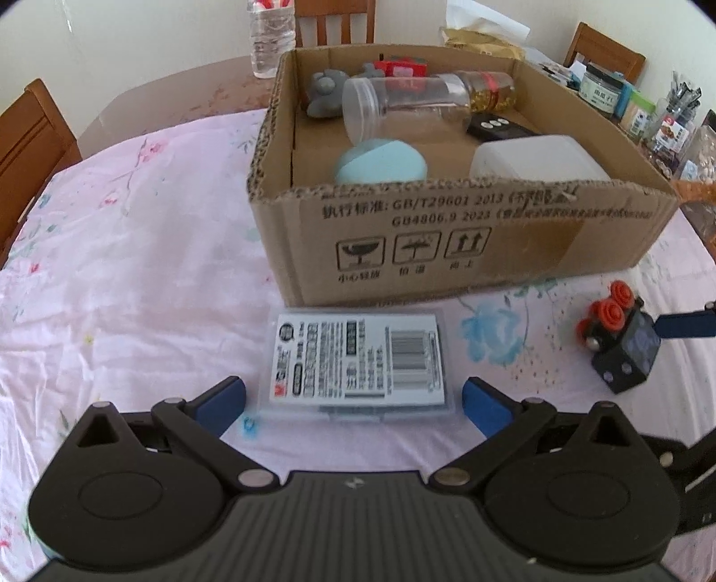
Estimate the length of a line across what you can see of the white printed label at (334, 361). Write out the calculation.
Actual size ~ 7.7 cm
Endpoints: (271, 360), (443, 365)
Apparent size = sqrt((443 - 271)**2 + (365 - 360)**2) = 172 px
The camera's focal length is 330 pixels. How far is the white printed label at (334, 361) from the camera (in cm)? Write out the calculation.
Depth = focal length * actual size / apparent size = 330 * 7.7 / 172 = 14.8 cm
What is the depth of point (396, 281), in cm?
15.4
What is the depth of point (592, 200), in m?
0.121
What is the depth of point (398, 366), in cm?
14.4
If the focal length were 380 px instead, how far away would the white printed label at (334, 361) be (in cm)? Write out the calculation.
Depth = focal length * actual size / apparent size = 380 * 7.7 / 172 = 17.0 cm
